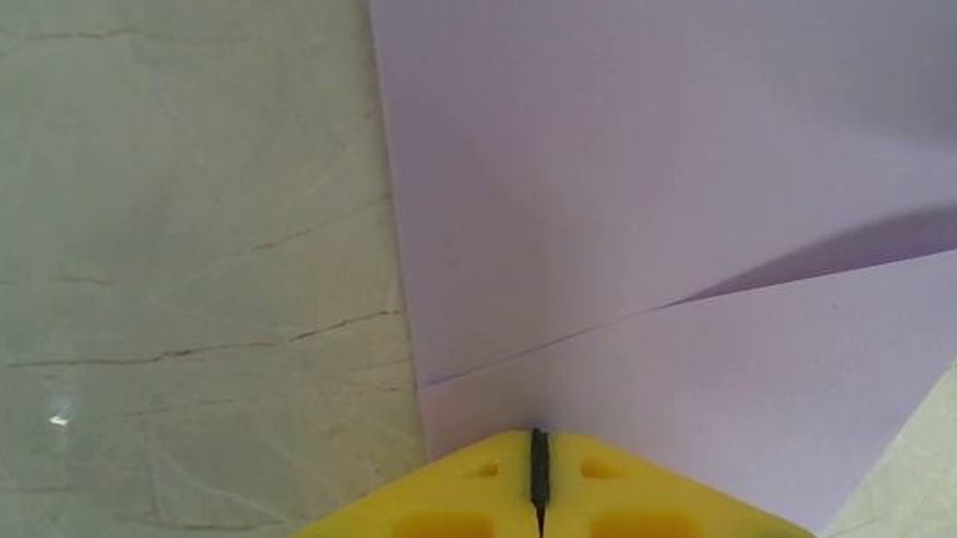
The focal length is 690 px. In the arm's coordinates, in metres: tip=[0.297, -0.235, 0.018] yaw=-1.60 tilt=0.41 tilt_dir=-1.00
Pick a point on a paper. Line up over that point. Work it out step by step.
Paper: pixel (710, 44)
Where the gripper would land: (536, 465)
Gap right in the image ≈ 0.022 m
Gap up in the image ≈ 0.056 m
Image right, in the arm's axes = (cos(yaw), sin(yaw)) = (cos(-1.60), sin(-1.60)) = (-0.029, -1.000)
Image up, in the arm's axes = (-sin(yaw), cos(yaw)) = (1.000, -0.029)
Move = gap right × image right + gap up × image up = 0.022 × (-0.029, -1.000) + 0.056 × (1.000, -0.029) = (0.055, -0.024) m
Target = tip + move = (0.297, -0.235) + (0.055, -0.024) = (0.352, -0.259) m
Length of the move = √(0.055² + (-0.024)²) = 0.060 m
Lined up before the move (within 0.02 m)? 0.060 ≥ 0.02, so no
